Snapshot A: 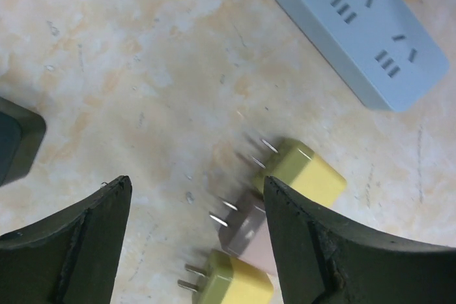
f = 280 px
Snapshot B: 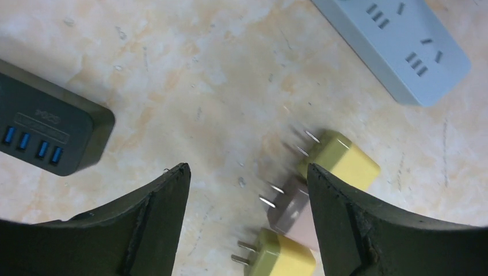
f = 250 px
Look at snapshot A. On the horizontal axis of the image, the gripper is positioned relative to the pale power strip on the left.
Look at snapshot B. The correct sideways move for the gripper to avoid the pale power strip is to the left.
